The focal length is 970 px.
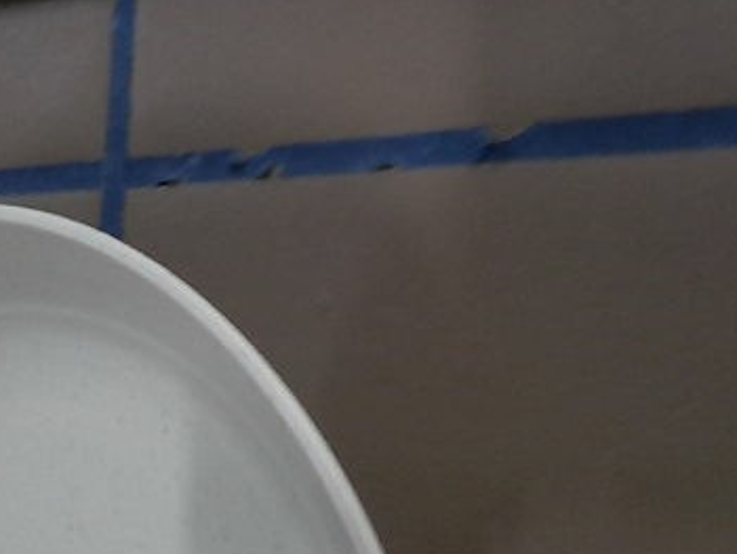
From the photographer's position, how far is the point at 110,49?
315mm

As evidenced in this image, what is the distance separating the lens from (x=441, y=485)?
9.59 inches

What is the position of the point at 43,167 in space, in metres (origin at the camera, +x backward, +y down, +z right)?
(-0.322, -0.037, -0.108)

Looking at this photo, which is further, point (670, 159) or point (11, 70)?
point (11, 70)

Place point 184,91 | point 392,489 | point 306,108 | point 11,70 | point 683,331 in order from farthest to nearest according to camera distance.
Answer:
point 11,70, point 184,91, point 306,108, point 392,489, point 683,331

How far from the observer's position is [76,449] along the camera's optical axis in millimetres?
196

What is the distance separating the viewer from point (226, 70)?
292 millimetres

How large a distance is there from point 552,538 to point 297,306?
9.0cm

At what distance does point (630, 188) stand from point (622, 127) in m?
0.015

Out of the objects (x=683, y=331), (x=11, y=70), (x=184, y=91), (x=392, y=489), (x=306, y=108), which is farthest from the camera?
(x=11, y=70)

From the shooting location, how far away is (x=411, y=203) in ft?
0.845

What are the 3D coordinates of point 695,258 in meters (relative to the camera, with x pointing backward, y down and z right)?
(-0.226, -0.004, 0.075)

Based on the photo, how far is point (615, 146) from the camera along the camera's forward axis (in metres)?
0.237

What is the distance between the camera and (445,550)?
241 mm

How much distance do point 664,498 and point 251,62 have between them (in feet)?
0.543

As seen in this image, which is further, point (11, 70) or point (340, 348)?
point (11, 70)

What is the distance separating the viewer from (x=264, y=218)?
0.910ft

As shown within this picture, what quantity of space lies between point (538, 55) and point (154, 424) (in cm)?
13.2

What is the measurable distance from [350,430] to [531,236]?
68 mm

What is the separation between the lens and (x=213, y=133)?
290 mm

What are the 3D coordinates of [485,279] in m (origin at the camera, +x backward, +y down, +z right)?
(-0.246, 0.001, 0.029)

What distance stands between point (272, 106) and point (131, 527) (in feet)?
0.445
